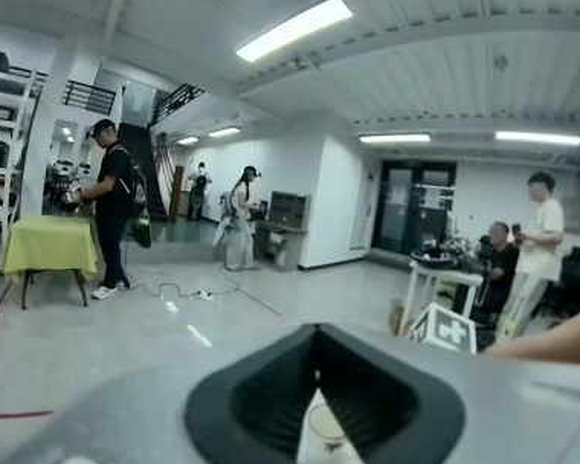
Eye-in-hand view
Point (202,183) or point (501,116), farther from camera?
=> point (202,183)
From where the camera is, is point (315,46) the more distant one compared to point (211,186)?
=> nope
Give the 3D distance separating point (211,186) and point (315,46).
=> ~466 cm
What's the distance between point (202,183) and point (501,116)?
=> ~628 cm
